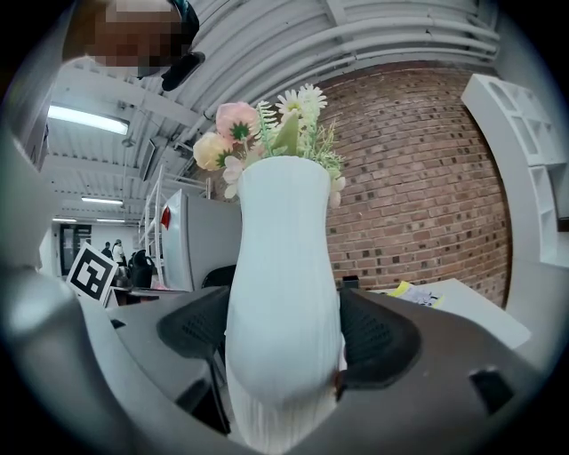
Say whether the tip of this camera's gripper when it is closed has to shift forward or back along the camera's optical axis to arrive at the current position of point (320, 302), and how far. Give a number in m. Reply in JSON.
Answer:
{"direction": "back", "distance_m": 0.043}

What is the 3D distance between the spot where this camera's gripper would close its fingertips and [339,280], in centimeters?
85.5

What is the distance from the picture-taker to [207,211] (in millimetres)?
896

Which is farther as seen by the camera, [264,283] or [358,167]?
[358,167]

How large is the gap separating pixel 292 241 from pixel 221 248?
101.1 cm

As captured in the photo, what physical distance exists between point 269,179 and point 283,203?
1.7 cm

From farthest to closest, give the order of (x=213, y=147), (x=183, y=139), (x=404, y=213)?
(x=183, y=139)
(x=404, y=213)
(x=213, y=147)

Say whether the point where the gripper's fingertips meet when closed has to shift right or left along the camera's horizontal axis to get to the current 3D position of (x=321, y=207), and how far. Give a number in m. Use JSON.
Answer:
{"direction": "right", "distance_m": 0.030}

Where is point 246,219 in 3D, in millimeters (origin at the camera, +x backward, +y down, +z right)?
(-80, -3, -23)

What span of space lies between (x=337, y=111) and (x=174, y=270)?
170.5cm

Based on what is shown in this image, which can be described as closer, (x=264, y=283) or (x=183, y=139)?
(x=264, y=283)

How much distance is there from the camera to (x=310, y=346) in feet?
0.175

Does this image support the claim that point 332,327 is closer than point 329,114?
Yes

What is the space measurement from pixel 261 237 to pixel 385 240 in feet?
2.847

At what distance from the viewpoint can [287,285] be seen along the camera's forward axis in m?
0.062

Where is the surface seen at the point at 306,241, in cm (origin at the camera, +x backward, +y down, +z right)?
(-7.2, 0.9, 1.2)

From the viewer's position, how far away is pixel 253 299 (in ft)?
0.202

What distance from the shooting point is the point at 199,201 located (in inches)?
33.38

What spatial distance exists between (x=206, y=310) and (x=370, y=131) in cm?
113.1

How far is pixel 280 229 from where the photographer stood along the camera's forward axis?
7.1 centimetres

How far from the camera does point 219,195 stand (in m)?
1.497

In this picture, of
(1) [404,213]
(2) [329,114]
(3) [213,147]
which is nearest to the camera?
(3) [213,147]

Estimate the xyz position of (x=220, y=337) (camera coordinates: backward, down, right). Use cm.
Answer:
(-6.6, 7.2, -4.1)

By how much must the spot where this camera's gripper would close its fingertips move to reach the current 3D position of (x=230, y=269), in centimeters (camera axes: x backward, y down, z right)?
(-82.7, 27.8, -39.6)

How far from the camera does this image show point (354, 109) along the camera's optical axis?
29.68 inches

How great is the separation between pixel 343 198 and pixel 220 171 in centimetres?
147.2

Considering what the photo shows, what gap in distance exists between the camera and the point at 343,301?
7.4cm
